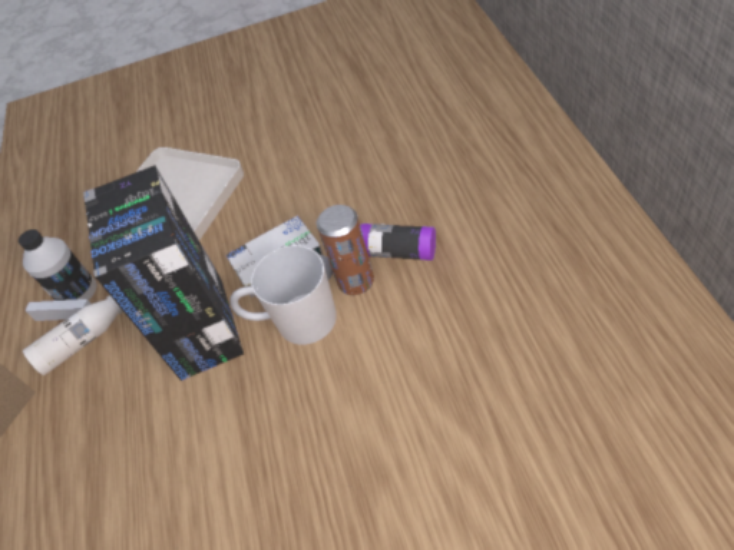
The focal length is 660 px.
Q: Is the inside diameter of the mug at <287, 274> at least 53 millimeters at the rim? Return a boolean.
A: True
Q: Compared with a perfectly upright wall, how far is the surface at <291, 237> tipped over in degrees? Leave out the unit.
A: 90
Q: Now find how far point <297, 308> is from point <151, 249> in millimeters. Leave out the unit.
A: 190
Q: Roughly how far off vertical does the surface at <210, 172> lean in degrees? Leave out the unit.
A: 89
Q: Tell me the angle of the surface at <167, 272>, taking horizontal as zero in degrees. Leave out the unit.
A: 90
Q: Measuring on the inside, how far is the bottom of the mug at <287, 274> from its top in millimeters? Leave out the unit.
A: 97
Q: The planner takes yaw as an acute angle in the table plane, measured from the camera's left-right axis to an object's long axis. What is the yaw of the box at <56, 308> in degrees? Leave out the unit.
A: 3
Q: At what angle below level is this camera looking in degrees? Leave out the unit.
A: 51
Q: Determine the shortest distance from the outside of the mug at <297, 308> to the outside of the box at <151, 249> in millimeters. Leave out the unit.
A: 10
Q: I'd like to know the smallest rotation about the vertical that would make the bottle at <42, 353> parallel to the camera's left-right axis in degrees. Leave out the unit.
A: 41
